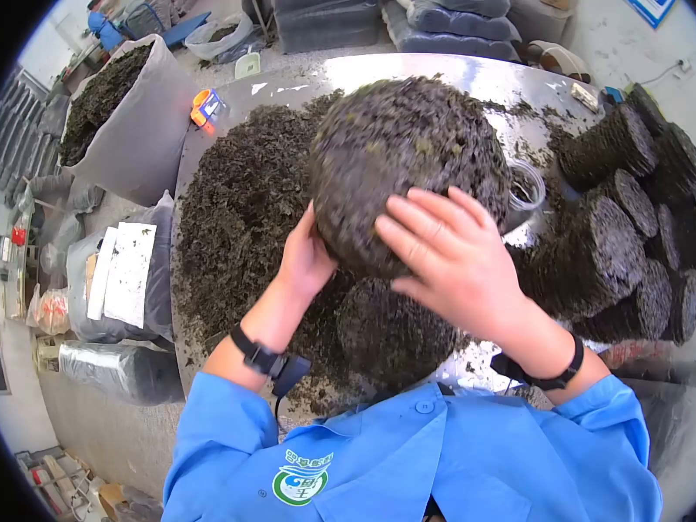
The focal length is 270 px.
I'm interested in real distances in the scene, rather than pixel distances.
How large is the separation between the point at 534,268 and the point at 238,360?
64.0 centimetres

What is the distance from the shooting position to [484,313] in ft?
0.638

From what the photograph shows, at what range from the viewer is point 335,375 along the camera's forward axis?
2.028ft

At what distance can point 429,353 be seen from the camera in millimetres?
429

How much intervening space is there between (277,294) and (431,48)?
5.081 ft

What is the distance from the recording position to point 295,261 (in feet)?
1.099

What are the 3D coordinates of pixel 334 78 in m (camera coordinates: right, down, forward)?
(-0.061, -0.625, 0.760)

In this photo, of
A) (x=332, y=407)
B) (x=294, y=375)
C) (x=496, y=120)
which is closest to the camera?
(x=294, y=375)

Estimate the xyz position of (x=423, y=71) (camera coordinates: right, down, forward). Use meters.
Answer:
(0.248, -0.661, 0.729)

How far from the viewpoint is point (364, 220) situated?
0.746ft

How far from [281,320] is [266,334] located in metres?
0.027

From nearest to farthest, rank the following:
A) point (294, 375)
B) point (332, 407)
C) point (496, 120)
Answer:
point (294, 375), point (332, 407), point (496, 120)

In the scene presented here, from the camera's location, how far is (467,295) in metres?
0.193

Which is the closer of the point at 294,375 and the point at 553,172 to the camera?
the point at 294,375

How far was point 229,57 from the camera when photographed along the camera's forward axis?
1598mm

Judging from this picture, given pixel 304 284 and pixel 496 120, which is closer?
pixel 304 284

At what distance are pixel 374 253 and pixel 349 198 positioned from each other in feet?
0.170

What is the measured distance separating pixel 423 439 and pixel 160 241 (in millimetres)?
860

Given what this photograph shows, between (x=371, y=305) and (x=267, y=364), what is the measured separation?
0.213 metres

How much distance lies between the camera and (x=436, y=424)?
0.225m

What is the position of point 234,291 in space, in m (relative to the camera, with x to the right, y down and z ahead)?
(-0.296, 0.077, 0.650)

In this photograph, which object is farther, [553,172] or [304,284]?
[553,172]

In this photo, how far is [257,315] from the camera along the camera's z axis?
0.323 meters
